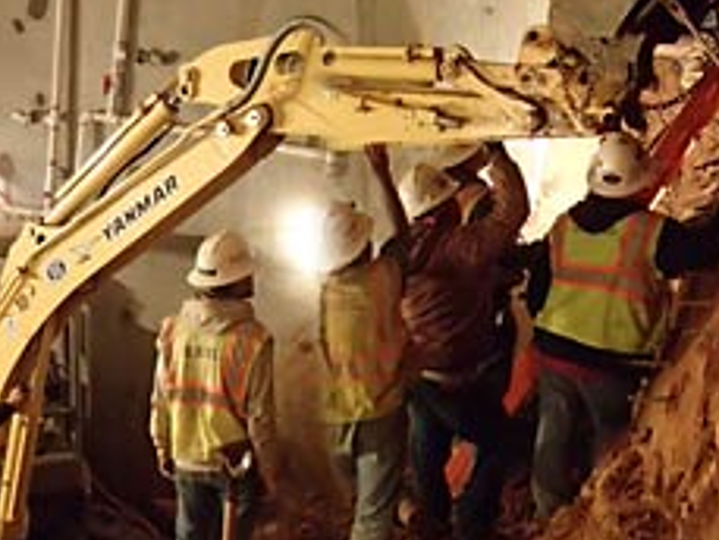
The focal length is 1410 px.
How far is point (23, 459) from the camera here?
6949mm

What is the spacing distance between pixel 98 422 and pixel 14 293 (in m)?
3.34

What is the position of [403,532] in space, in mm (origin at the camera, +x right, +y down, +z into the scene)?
(209, 1294, 7037)

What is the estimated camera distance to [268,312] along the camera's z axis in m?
9.05

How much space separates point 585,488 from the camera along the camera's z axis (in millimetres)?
5804

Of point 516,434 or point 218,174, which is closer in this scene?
point 218,174

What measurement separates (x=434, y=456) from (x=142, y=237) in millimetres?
1831

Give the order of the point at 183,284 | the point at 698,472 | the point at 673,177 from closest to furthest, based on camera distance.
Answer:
the point at 698,472 < the point at 673,177 < the point at 183,284

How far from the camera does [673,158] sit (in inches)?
235

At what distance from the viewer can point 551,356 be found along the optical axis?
6069 mm

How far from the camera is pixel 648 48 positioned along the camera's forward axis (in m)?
4.75

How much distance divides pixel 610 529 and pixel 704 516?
1.65 feet

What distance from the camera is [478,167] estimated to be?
23.4 ft

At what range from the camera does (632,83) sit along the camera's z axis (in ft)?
15.5

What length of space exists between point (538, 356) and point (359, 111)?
1435 mm

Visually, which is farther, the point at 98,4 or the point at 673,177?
the point at 98,4

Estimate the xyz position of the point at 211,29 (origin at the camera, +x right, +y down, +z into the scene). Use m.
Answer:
(-0.98, -1.60, 9.32)

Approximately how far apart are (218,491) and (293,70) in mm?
2057

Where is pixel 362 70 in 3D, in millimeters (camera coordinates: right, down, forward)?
(8, -770, 5476)

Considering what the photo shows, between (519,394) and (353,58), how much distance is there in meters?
2.21

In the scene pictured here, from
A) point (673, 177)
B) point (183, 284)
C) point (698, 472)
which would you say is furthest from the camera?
point (183, 284)

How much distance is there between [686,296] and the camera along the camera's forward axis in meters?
5.90

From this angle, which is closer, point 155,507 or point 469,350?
point 469,350
